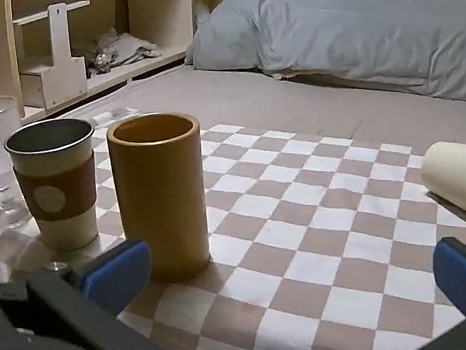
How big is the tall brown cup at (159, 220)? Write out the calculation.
Physical size ≈ 13.5 cm
Opposite edges: (151, 113), (165, 281)
Size in pixels = √((165 - 151)² + (281 - 113)²) = 169 px
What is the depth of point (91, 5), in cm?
115.2
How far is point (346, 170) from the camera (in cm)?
51.8
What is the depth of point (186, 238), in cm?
32.4
